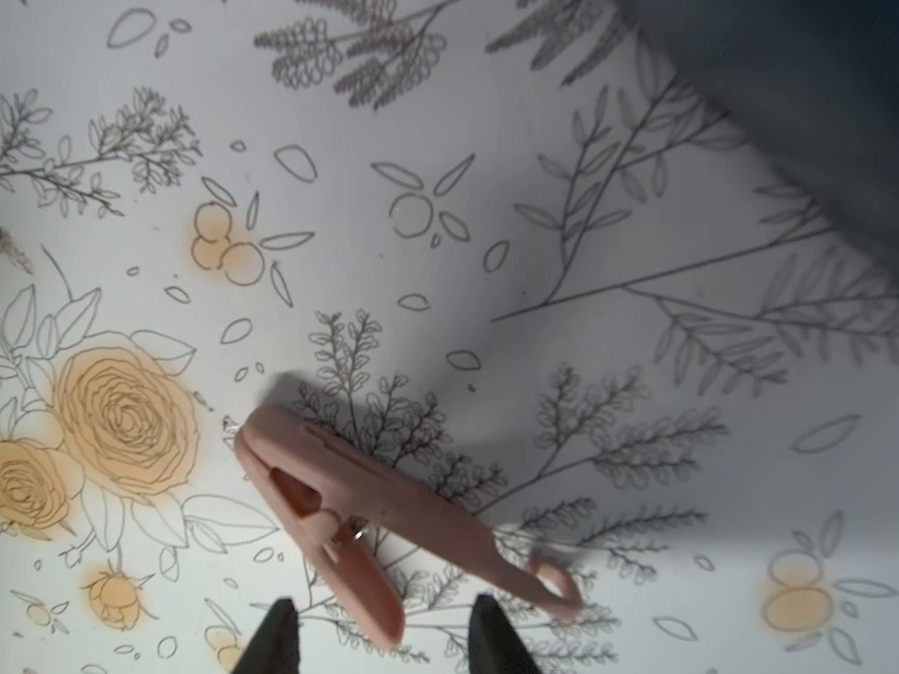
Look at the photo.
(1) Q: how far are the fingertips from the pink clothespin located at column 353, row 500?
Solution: approximately 0.022 m
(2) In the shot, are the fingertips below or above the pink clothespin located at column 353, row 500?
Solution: below
